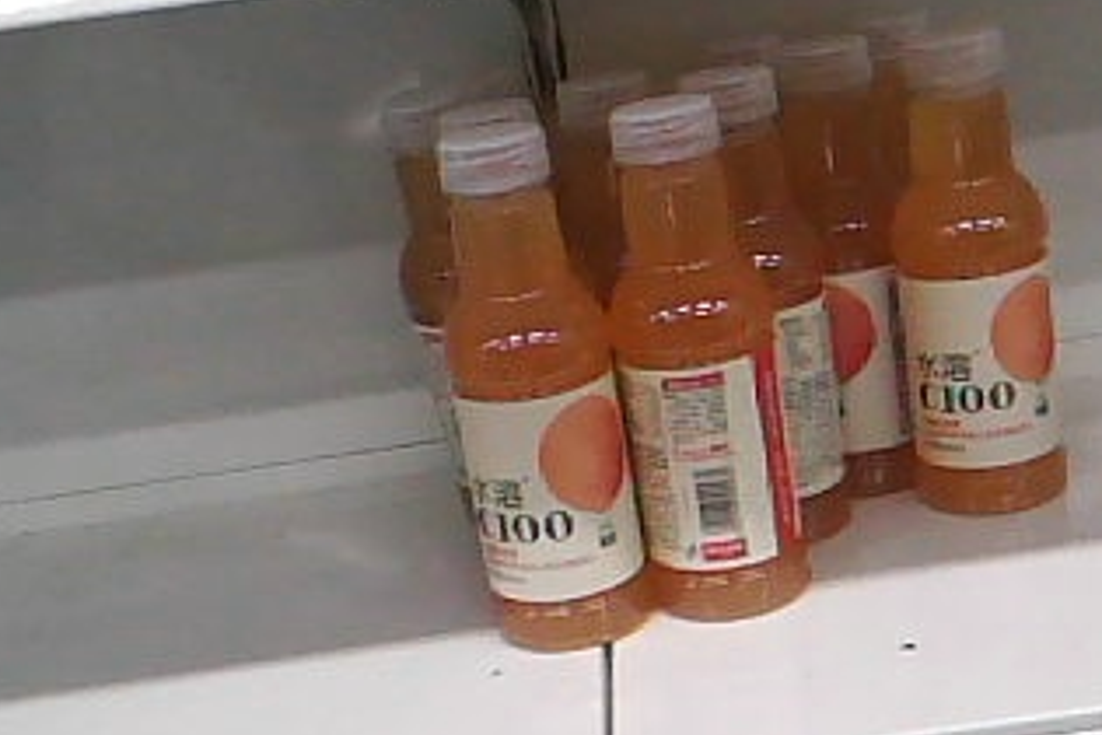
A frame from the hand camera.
Would the bottle at x=690, y=313 make it through a 2 cm-wide passage?

no

Measure longest side of the bottle at x=690, y=313. Answer in cm. Leave out the unit.

20

i need the depth for the bottle at x=690, y=313
Answer in cm. Leave out the unit.

64

